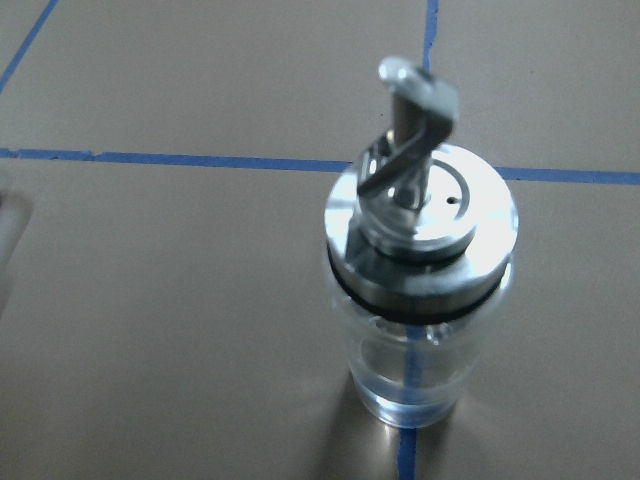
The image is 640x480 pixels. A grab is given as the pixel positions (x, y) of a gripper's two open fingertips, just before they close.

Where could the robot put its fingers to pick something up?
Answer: [[271, 222], [548, 198]]

